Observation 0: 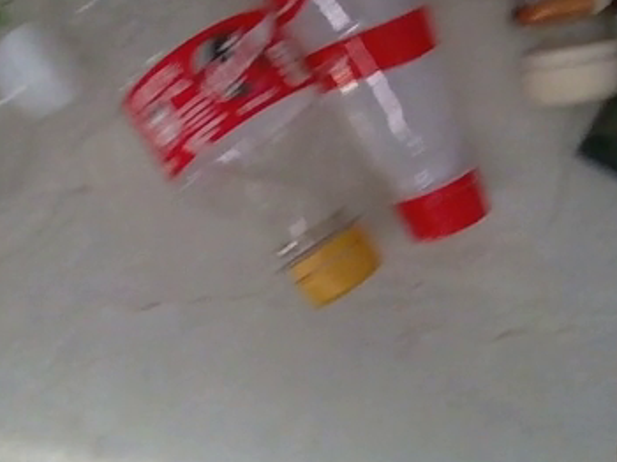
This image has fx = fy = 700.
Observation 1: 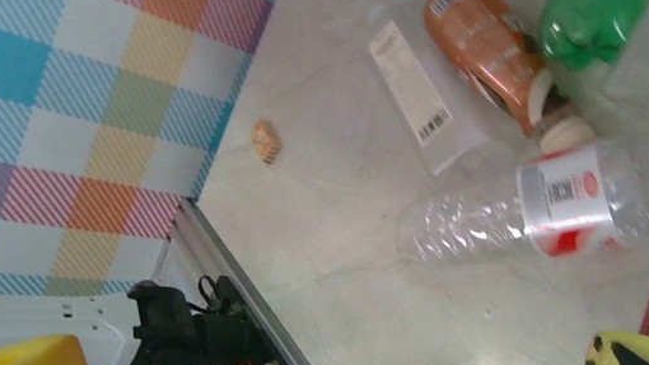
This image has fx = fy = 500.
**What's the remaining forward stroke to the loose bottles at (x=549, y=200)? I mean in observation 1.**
Approx. 18.4 cm.

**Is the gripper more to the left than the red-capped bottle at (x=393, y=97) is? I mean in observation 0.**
Yes.

